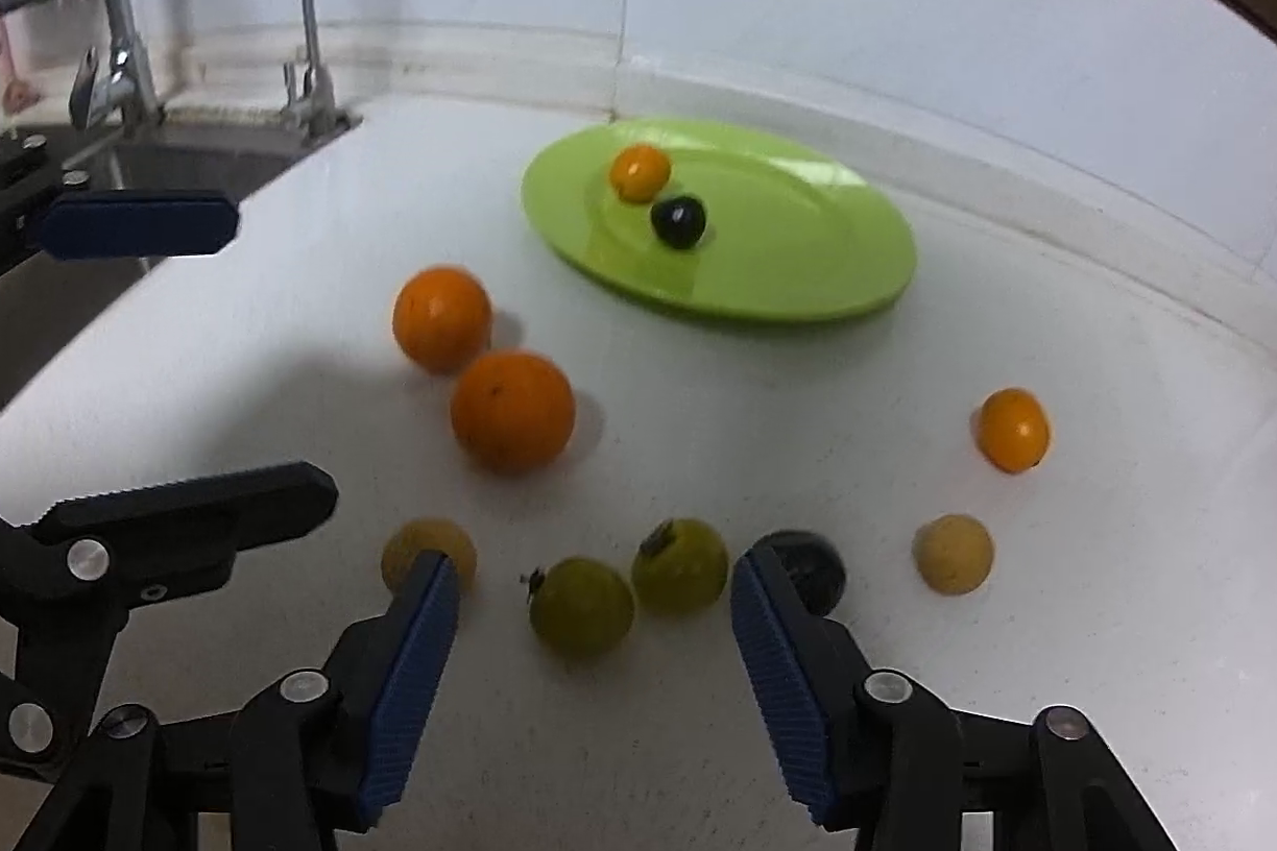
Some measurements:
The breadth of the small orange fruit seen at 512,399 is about forty millimetres.
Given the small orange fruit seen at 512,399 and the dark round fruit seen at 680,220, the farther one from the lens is the dark round fruit.
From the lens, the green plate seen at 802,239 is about three hundred thirty-three millimetres away.
